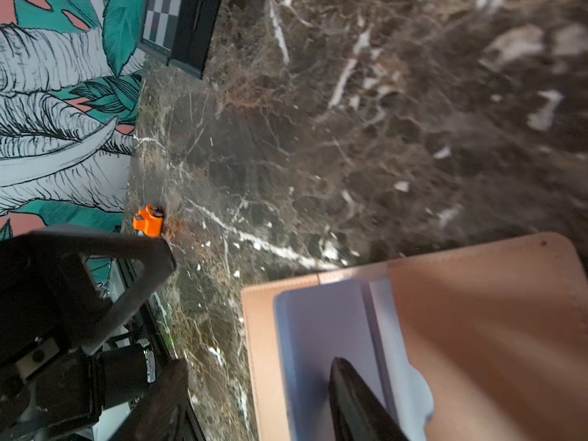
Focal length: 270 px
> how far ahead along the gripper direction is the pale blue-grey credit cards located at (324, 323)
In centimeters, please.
1.2 centimeters
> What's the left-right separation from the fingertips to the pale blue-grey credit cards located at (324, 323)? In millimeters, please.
27 millimeters right
